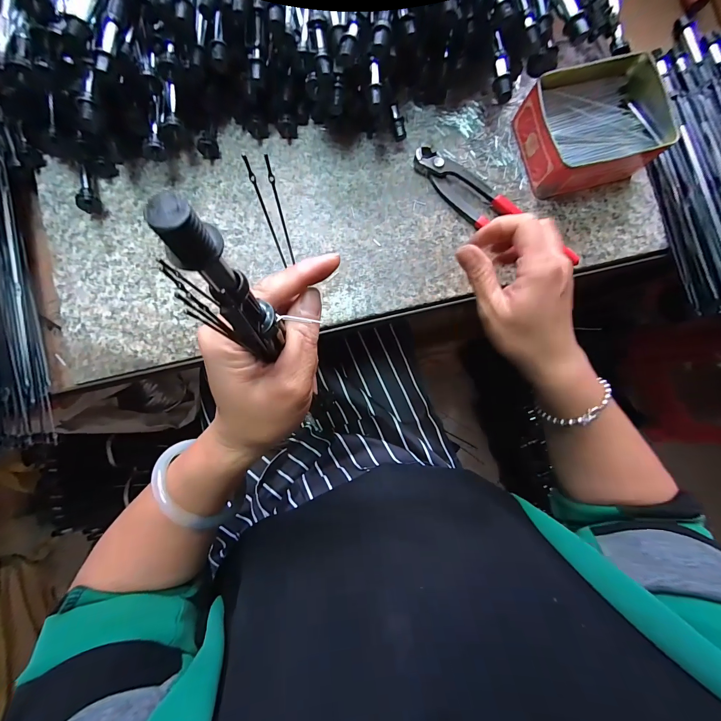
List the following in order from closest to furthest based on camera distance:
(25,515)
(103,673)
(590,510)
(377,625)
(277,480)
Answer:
(377,625) → (103,673) → (590,510) → (277,480) → (25,515)

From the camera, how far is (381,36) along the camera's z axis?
9.42 inches

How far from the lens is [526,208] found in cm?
33.4

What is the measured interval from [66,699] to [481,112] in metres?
0.591

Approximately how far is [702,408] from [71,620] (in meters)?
1.515

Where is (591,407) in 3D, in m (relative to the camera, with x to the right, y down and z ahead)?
(0.186, 0.037, 0.253)

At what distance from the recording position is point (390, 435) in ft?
1.419

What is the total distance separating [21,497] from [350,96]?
1392 mm

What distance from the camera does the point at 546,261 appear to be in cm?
21.4

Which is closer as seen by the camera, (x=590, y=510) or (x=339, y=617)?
(x=339, y=617)

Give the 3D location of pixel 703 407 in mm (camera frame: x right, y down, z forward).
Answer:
(1094, 150, 1003)

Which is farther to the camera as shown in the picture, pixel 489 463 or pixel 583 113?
pixel 489 463

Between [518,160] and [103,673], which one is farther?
[518,160]

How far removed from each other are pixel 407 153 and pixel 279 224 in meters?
0.156

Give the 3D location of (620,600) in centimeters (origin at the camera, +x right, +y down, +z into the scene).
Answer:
(16.3, 15.0, 19.7)

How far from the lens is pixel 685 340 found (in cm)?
99.2

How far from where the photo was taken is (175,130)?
286 mm

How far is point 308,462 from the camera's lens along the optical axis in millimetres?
434

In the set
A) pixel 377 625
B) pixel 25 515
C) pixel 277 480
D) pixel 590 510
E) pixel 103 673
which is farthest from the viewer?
pixel 25 515

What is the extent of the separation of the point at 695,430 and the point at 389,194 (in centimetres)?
142.8

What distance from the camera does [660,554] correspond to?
9.11 inches

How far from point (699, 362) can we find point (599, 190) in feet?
3.345

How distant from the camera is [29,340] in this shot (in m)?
0.311
